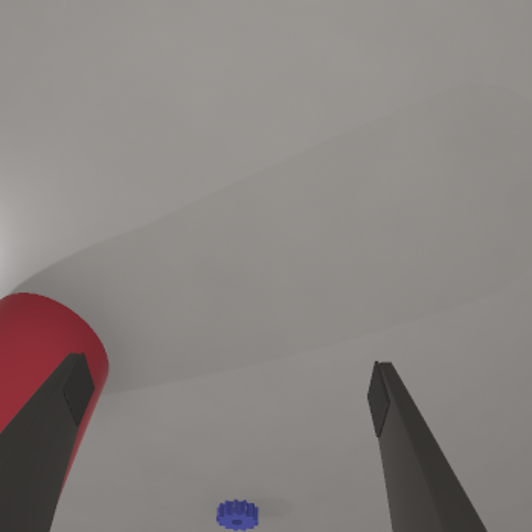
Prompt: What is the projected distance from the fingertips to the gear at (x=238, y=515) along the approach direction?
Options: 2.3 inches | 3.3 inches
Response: 3.3 inches

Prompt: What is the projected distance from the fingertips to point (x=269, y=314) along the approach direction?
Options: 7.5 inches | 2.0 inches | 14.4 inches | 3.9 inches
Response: 3.9 inches

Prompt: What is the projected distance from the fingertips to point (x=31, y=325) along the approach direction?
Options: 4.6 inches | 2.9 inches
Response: 2.9 inches

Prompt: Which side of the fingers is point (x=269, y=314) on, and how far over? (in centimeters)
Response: 1.1 centimeters to the right

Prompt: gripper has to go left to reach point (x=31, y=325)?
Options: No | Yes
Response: Yes

